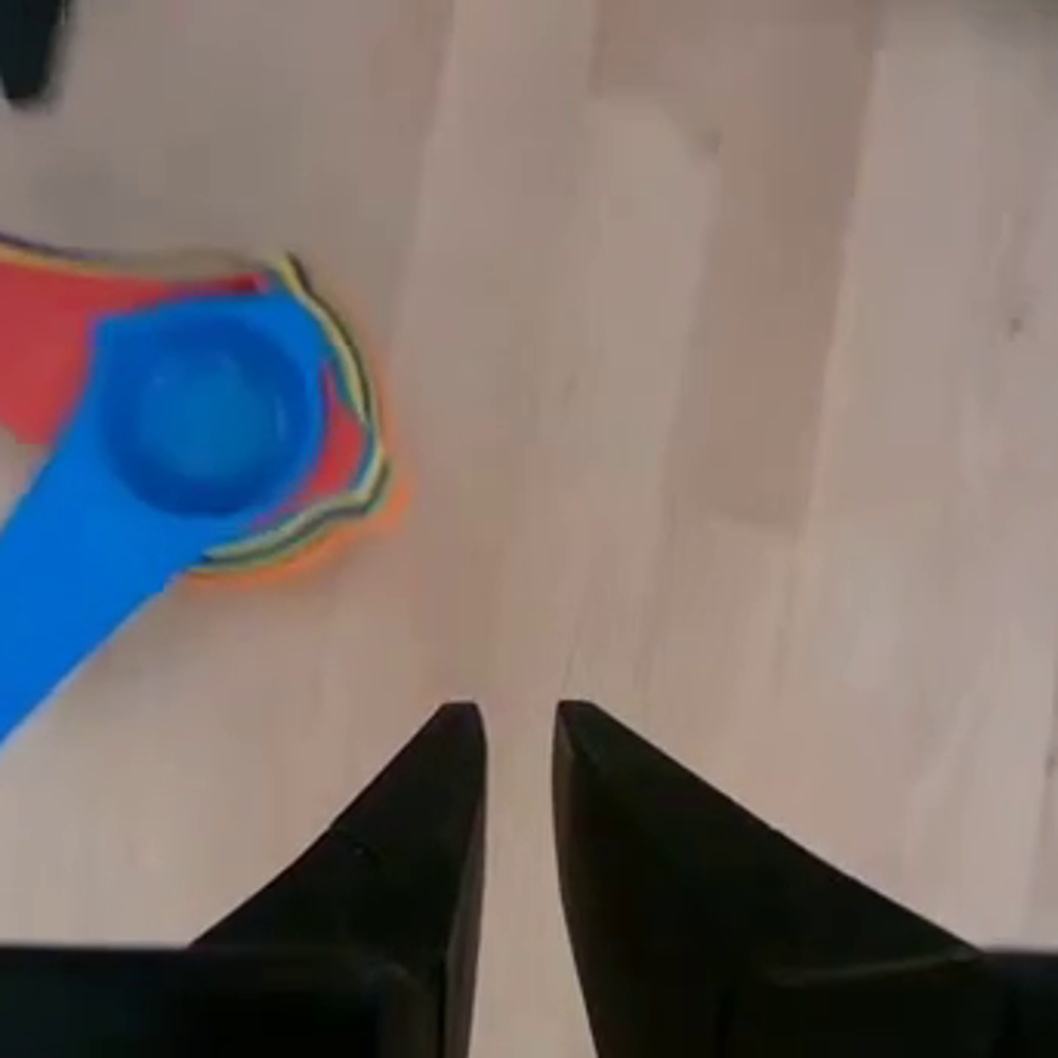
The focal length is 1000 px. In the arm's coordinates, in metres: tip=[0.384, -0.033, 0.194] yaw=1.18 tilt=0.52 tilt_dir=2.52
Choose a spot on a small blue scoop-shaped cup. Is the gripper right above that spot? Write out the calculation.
Small blue scoop-shaped cup: at (195, 417)
Going straight down, the gripper lands at: (373, 727)
Offset right in the image ≈ -0.048 m
Offset up in the image ≈ 0.074 m
Image right, in the arm's axes = (cos(yaw), sin(yaw)) = (cos(1.18), sin(1.18)) = (0.381, 0.925)
Image up, in the arm's axes = (-sin(yaw), cos(yaw)) = (-0.925, 0.381)
Move = offset right × image right + offset up × image up = -0.048 × (0.381, 0.925) + 0.074 × (-0.925, 0.381) = (-0.087, -0.016) m
New position = tip + move = (0.384, -0.033) + (-0.087, -0.016) = (0.297, -0.049) m
Distance to move = √((-0.087)² + (-0.016)²) = 0.088 m
Lined up (within 0.02 m)? 0.088 ≥ 0.02, so no
